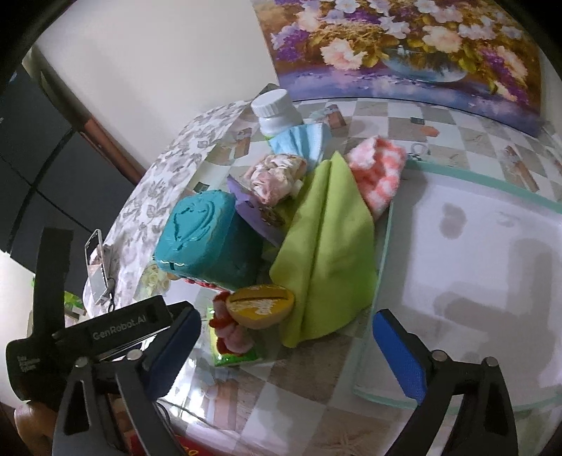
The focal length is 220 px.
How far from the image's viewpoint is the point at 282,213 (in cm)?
21.3

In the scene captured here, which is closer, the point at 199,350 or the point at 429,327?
the point at 429,327

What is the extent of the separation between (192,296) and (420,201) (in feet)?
0.953

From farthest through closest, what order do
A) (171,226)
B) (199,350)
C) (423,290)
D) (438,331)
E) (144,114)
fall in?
(144,114)
(199,350)
(171,226)
(423,290)
(438,331)

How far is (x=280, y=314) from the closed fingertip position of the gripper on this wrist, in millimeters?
20

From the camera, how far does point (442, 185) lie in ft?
0.636

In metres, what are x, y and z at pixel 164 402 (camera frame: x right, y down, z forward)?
(-0.150, 0.195, 0.187)

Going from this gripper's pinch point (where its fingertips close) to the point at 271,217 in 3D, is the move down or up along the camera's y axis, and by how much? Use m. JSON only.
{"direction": "up", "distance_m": 0.063}

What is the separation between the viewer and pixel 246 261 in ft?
0.665

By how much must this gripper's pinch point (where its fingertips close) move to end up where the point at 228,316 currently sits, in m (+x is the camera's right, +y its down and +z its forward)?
(-0.043, 0.016, 0.024)

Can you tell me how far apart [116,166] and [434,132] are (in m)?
1.608

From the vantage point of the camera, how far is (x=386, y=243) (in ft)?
0.544

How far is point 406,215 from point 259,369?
0.700 feet

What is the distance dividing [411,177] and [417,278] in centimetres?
11.9

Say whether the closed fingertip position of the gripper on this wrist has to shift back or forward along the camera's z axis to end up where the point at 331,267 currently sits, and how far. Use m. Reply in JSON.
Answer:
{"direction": "forward", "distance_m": 0.033}

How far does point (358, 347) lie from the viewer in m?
0.164

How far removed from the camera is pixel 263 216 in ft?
0.586

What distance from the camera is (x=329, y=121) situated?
1.054 ft

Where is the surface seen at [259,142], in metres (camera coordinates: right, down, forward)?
(-0.044, -0.187, 0.354)

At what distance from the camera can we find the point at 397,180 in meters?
0.176

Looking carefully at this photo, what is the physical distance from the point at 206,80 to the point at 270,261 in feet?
2.081

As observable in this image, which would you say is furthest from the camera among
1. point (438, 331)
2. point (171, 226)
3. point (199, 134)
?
point (199, 134)

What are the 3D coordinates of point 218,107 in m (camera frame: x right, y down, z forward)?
(-0.209, -0.443, 0.557)

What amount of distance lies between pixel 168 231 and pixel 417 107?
16.84 inches

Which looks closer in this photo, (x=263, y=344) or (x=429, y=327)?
(x=429, y=327)

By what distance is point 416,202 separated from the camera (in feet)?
0.653

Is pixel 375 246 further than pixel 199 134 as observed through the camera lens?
No
